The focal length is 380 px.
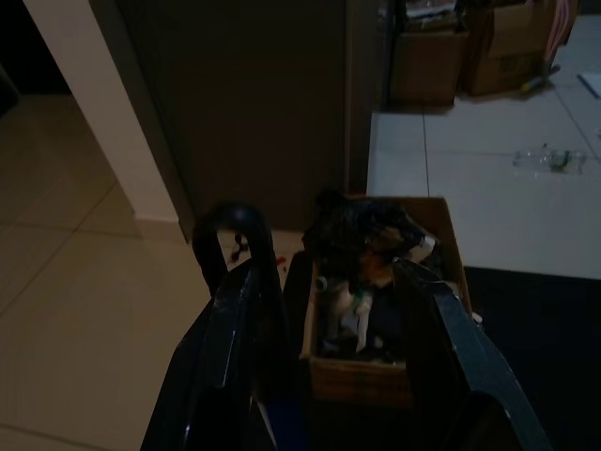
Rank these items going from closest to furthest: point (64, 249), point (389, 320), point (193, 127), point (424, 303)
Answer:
point (424, 303) < point (389, 320) < point (193, 127) < point (64, 249)

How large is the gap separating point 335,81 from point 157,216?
61.8cm

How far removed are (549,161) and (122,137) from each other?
1.293m

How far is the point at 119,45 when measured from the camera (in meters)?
0.777

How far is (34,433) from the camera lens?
2.612 ft

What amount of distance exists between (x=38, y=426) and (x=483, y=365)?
3.361 ft

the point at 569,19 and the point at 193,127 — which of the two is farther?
the point at 569,19

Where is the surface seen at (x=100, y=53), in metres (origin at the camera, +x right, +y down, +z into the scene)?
(-0.404, -0.339, 0.756)

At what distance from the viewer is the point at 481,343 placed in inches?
2.83

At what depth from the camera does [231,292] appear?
0.086 m

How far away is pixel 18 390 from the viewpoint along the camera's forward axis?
0.852 meters

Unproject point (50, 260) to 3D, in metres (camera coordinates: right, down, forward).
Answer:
(-0.746, 0.107, 1.122)

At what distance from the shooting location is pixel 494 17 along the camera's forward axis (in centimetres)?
138.9

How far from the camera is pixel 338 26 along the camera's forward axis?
0.701 meters

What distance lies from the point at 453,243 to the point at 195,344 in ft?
2.695

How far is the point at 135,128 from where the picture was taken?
86.7 centimetres

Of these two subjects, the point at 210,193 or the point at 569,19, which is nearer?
the point at 210,193

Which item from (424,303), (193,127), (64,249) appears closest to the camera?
(424,303)

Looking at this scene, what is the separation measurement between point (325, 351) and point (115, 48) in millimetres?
735

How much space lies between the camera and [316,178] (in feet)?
3.122

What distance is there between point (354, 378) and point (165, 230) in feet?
2.268

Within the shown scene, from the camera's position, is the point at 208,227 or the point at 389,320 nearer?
the point at 208,227

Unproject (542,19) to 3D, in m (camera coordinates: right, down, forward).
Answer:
(0.884, -0.761, 1.423)
